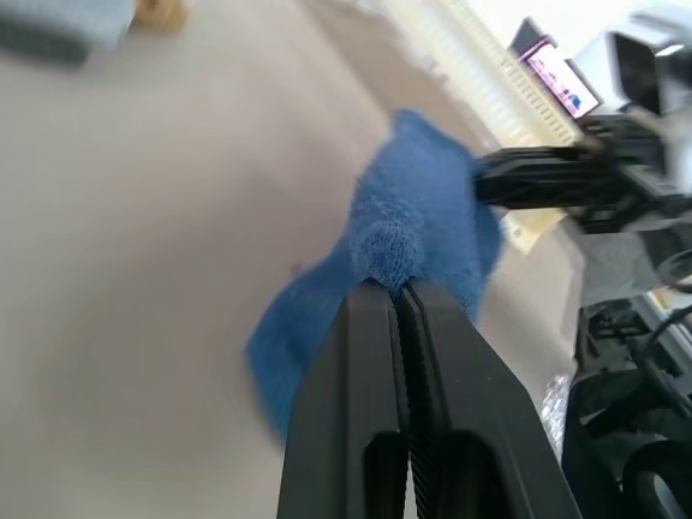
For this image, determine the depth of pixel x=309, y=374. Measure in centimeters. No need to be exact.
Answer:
7 cm
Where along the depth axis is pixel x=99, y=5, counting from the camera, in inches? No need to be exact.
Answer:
8 in
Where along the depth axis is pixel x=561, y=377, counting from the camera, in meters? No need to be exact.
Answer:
0.35 m
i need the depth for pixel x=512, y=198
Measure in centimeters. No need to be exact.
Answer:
26 cm
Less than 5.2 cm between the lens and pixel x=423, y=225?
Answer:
no
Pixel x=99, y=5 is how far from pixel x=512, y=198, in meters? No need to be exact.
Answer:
0.22 m
